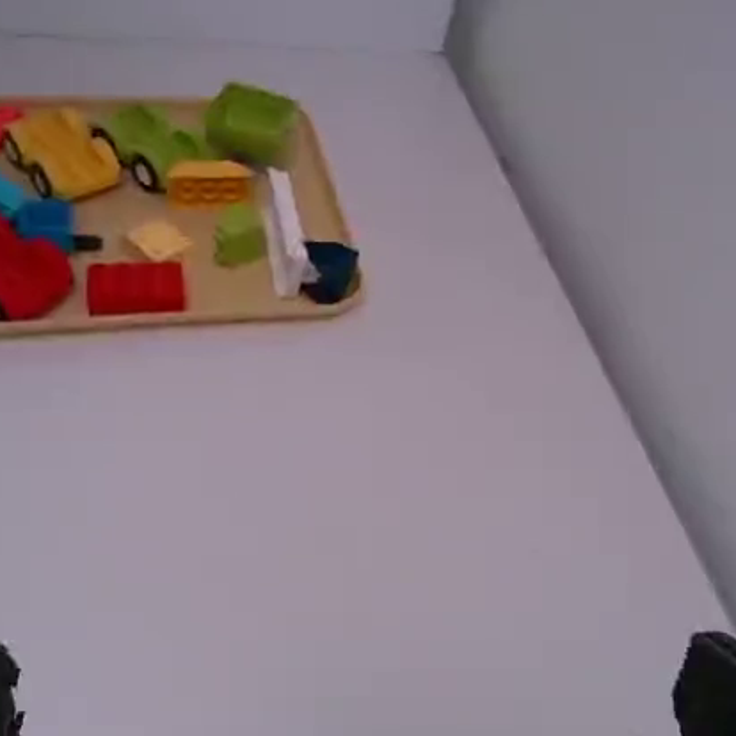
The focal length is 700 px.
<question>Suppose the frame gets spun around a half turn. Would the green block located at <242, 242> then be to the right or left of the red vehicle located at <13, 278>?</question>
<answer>Left</answer>
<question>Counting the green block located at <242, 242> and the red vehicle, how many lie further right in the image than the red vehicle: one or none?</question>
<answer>One</answer>
